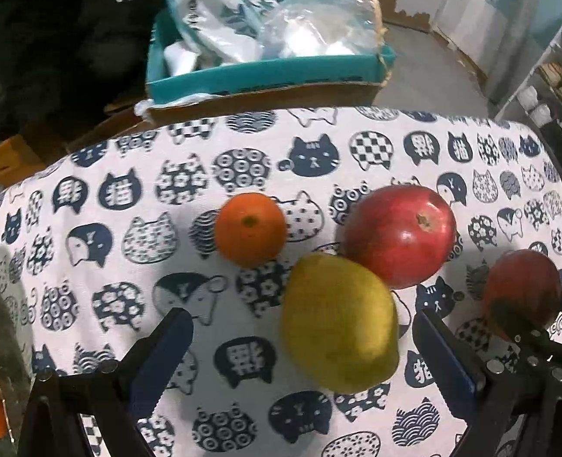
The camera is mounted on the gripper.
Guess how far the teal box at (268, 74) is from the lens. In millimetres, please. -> 297 millimetres.
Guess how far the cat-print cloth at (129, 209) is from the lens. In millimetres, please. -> 176 millimetres.
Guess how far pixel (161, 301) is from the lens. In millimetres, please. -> 156 millimetres.
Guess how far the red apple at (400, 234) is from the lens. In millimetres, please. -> 135 millimetres.
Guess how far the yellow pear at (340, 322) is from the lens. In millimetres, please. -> 115 millimetres.
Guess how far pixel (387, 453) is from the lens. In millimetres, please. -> 126 millimetres.
